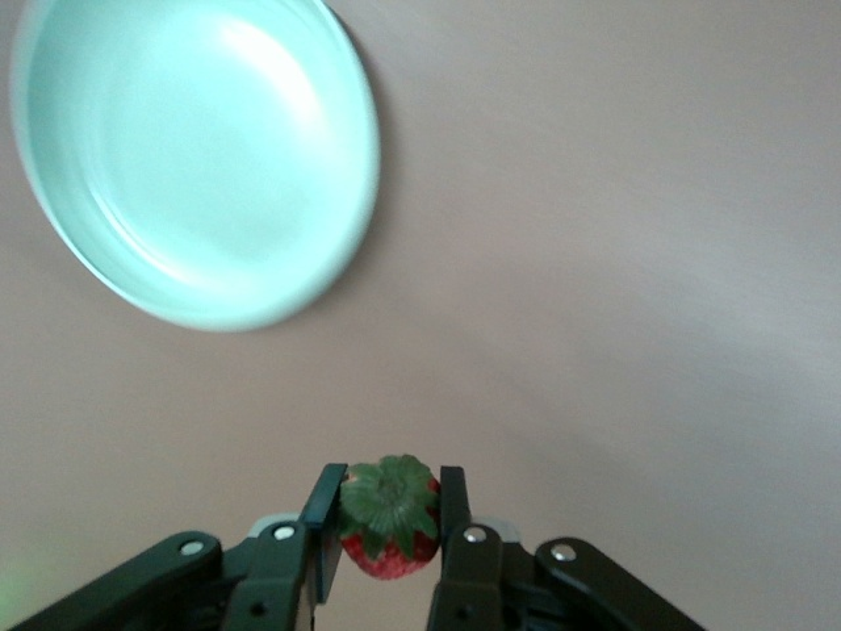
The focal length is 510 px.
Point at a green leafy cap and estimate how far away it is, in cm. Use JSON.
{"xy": [388, 514], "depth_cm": 14.0}
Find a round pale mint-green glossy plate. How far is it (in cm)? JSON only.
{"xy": [197, 159], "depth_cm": 28.7}
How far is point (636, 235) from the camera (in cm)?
26.9
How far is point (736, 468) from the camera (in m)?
0.298
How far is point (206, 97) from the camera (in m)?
0.277
